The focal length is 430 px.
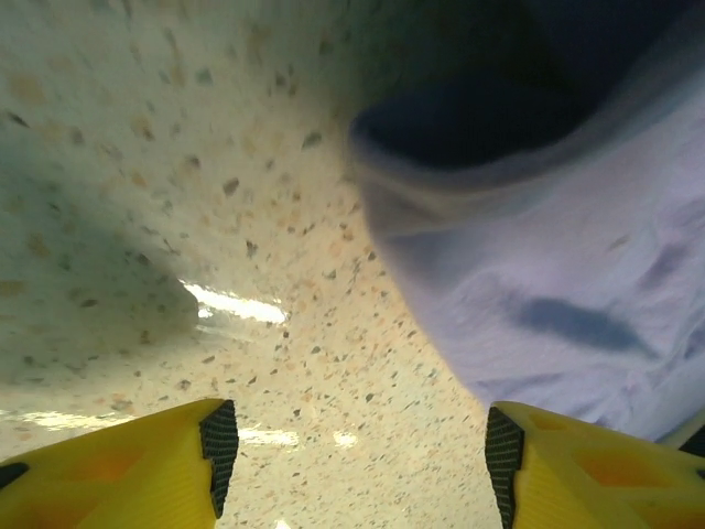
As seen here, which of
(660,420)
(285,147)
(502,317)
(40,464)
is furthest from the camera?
(660,420)

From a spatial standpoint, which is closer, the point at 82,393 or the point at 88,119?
the point at 88,119

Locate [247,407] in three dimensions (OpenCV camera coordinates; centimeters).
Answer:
(-3.0, 4.1, 12.2)

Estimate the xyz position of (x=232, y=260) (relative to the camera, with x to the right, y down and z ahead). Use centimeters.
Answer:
(-2.6, -0.1, 9.3)

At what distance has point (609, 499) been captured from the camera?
5.5cm

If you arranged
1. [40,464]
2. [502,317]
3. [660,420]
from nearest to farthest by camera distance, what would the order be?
[40,464] < [502,317] < [660,420]

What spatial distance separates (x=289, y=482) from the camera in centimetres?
15.5

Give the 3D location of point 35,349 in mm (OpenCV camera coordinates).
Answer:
(-62, 17, 83)

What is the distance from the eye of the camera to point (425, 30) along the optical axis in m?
0.09

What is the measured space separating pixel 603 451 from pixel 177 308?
3.33 inches

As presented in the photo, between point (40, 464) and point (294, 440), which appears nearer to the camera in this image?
point (40, 464)

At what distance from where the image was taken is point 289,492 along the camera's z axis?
15.9cm

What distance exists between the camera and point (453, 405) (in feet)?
0.61

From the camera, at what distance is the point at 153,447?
6.8 cm

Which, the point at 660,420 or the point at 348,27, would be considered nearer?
the point at 348,27

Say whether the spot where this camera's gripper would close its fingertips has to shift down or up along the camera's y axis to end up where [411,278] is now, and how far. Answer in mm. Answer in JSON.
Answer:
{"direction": "up", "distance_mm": 30}

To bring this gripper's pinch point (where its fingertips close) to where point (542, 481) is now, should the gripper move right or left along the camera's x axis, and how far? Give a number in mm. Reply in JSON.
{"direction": "right", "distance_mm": 28}

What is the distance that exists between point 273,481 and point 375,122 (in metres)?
0.13

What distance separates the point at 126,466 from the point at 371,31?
0.289ft

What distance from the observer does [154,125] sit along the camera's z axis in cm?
7.2

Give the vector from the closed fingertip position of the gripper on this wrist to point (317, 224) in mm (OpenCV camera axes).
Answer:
(-9, -43, 5)

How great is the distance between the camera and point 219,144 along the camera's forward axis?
7.9 centimetres

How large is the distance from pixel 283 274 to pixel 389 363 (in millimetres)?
59

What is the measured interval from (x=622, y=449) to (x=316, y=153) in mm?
76

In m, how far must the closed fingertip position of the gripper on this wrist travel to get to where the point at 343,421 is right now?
0.06

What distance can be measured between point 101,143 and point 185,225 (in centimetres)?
2.0

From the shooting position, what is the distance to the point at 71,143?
68 mm
